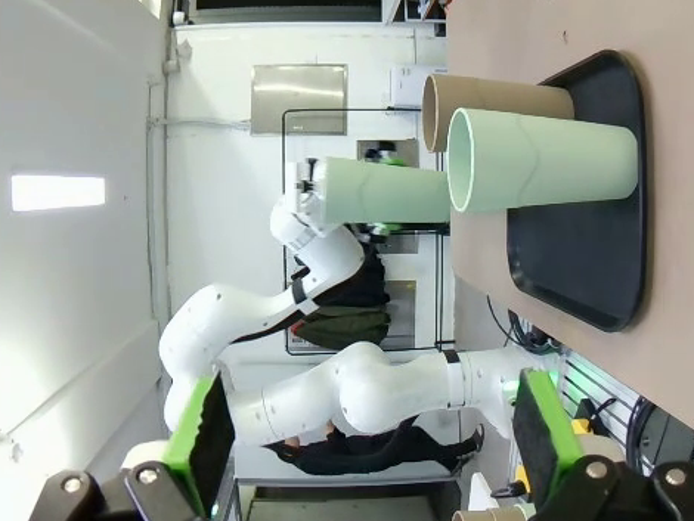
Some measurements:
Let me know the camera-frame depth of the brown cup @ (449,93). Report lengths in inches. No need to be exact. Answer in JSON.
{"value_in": 21}
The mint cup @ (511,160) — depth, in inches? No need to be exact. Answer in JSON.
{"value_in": 16}
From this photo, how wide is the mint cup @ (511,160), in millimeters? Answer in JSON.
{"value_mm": 71}
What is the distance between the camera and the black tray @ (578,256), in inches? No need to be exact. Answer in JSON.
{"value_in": 21}
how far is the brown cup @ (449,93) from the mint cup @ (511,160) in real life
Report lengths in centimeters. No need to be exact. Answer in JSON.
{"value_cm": 15}
